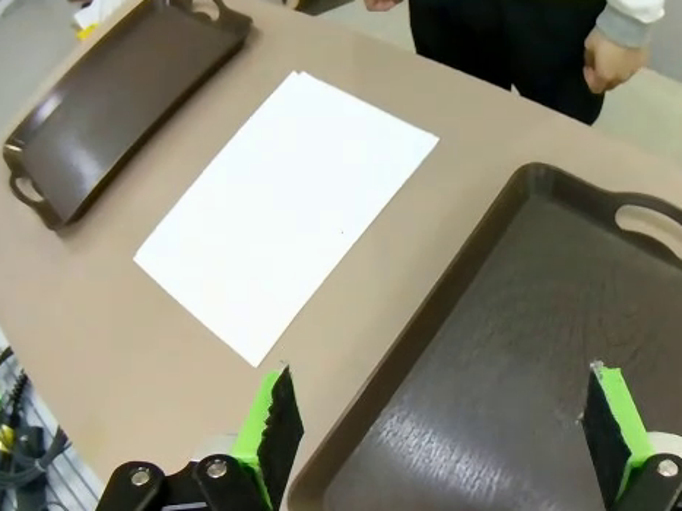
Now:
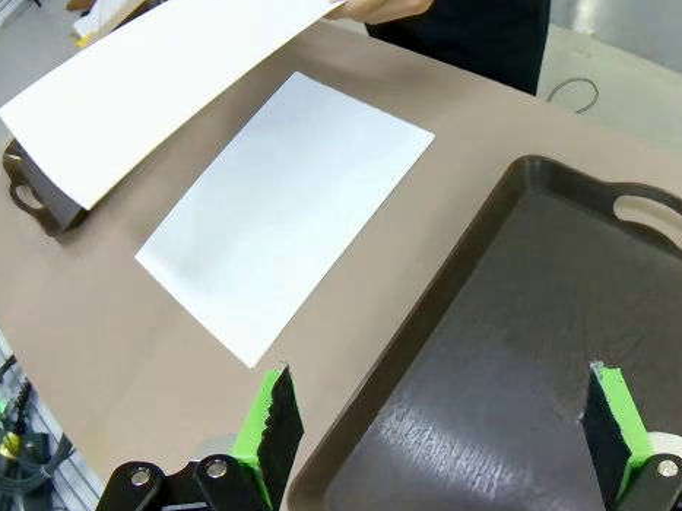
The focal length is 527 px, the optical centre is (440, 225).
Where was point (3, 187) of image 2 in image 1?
[3, 179]
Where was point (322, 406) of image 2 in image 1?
[321, 408]
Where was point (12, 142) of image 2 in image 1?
[13, 133]
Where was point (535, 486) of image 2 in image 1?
[533, 490]
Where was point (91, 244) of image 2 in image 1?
[91, 239]
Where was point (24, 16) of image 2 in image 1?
[24, 6]
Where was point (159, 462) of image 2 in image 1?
[159, 462]
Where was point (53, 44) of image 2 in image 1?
[53, 34]
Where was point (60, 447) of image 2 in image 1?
[55, 441]
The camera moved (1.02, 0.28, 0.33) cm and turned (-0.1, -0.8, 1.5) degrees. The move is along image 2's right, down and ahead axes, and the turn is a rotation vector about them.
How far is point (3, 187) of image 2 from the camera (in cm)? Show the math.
Same point in image 1: (3, 179)
Lens distortion: too large to triangulate
Depth ≈ 62.3 cm
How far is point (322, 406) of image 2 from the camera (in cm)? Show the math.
Same point in image 1: (321, 408)
Lens distortion: too large to triangulate
Depth ≈ 42.6 cm
